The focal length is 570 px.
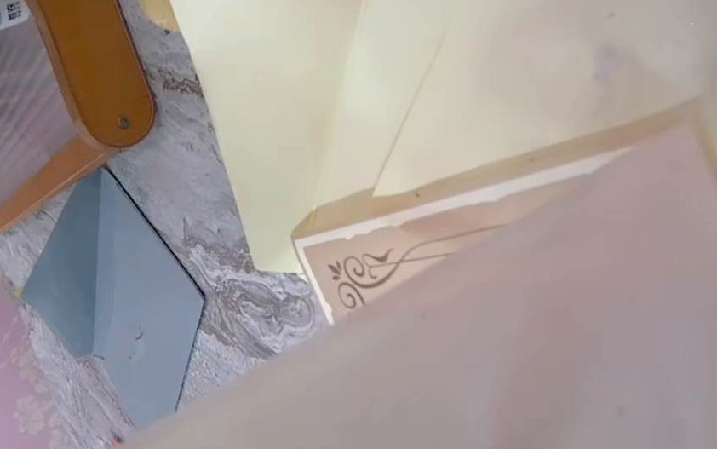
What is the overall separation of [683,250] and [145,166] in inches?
9.75

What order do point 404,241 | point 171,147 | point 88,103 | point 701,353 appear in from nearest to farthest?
point 701,353 < point 404,241 < point 88,103 < point 171,147

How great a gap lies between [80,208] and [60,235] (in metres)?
0.02

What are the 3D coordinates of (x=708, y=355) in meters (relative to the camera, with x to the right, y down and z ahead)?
(0.063, 0.023, 0.134)

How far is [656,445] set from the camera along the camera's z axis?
123mm

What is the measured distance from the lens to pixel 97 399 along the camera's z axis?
0.52m

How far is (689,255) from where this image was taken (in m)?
0.14

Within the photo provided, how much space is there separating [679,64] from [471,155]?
0.164 ft

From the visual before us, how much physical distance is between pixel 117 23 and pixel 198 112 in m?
0.07

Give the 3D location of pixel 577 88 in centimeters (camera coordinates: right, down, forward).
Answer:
(4.7, -2.9, 15.1)

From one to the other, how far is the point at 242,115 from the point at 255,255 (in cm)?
6.2

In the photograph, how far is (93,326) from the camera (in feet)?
1.49

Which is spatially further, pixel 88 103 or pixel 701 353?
pixel 88 103

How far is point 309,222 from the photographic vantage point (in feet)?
0.75

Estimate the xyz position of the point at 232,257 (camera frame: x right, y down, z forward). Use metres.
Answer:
(-0.063, 0.015, 0.276)

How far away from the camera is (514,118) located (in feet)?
0.53

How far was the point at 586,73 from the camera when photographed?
0.487 feet

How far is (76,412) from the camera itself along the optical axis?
23.97 inches

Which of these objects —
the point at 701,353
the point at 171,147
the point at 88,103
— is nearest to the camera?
the point at 701,353

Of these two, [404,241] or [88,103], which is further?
[88,103]

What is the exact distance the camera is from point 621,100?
14.6 cm

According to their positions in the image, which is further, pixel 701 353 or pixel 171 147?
pixel 171 147
